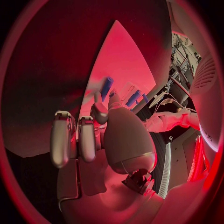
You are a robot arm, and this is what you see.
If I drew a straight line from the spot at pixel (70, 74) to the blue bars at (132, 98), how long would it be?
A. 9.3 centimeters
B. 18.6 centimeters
B

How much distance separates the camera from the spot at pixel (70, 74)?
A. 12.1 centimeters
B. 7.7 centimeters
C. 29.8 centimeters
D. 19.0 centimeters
B

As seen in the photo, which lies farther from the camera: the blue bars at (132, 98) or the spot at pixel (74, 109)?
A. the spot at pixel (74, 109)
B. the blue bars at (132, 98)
B

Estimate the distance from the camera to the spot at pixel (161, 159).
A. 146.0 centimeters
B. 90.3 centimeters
A

